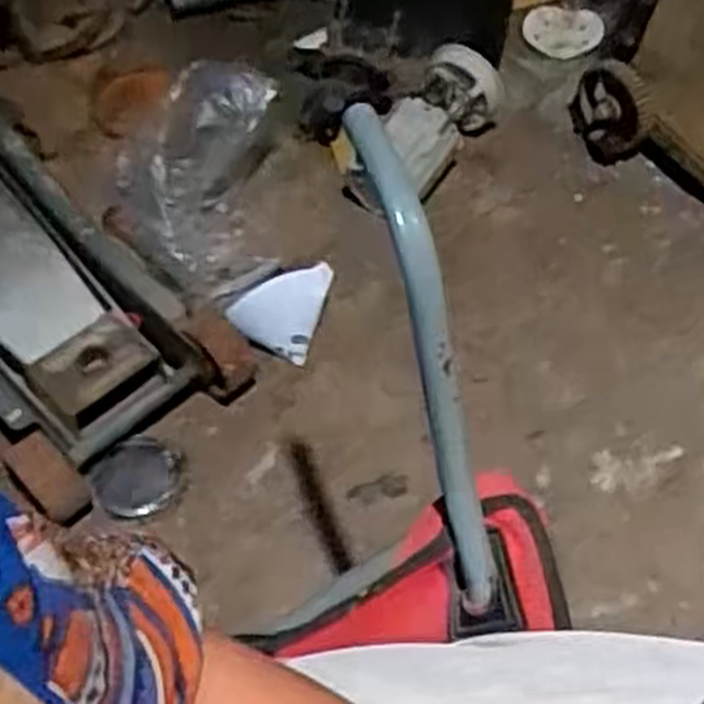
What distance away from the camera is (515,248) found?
121.8 cm

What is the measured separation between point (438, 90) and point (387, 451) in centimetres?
51.7

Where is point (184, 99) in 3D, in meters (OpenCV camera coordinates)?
(-0.199, -0.300, 1.177)

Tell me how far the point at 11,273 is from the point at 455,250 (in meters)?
0.52

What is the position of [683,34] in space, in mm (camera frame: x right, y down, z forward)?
(387, -370, 1150)

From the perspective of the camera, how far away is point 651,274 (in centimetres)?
120.4

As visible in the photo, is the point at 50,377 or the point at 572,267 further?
the point at 572,267

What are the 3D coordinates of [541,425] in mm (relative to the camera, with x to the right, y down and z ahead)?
(210, 81, 1109)

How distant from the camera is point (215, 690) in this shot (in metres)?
0.38

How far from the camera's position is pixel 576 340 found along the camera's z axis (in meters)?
1.15

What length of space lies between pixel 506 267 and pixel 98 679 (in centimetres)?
94.4

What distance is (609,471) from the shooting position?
3.514ft

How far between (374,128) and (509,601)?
0.882ft

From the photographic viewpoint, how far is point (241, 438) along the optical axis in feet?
3.47

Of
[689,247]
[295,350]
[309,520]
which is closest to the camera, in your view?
[309,520]

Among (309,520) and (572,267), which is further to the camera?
(572,267)

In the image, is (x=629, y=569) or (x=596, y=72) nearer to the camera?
(x=629, y=569)

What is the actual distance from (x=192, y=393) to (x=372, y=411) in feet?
0.64

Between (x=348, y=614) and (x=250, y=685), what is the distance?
19.5cm

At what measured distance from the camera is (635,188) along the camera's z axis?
126.3cm

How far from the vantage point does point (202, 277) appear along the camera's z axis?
3.841ft

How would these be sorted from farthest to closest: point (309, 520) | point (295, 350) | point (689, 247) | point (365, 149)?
point (689, 247) → point (295, 350) → point (309, 520) → point (365, 149)

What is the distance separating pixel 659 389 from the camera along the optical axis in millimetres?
1121
